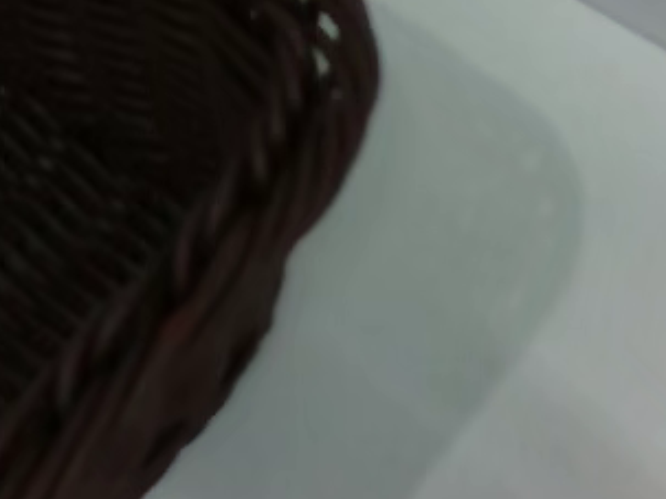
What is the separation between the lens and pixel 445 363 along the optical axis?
402 millimetres

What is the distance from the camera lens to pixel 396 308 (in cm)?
40.9

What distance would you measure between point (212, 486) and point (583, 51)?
0.186 m

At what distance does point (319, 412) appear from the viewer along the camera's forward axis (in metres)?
0.400

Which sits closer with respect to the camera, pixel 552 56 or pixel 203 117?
pixel 203 117

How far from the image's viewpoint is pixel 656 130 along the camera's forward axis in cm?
42.6

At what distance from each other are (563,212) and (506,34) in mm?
70

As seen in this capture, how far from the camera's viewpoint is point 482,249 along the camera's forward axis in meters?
0.415

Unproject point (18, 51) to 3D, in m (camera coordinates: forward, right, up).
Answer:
(0.425, -0.101, 0.064)

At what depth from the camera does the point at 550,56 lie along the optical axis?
44.2 centimetres

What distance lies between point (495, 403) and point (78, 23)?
166 millimetres

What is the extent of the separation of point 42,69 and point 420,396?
157mm

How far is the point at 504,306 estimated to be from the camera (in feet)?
1.332

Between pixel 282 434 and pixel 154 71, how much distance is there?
4.47 inches

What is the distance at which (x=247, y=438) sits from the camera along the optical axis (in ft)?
1.309

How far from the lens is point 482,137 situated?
43.2cm

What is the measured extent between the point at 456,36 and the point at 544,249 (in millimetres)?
85

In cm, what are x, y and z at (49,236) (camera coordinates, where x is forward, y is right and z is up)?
(41.4, -8.8, 0.4)

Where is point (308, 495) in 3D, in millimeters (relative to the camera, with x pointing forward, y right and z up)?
(390, -7, -71)
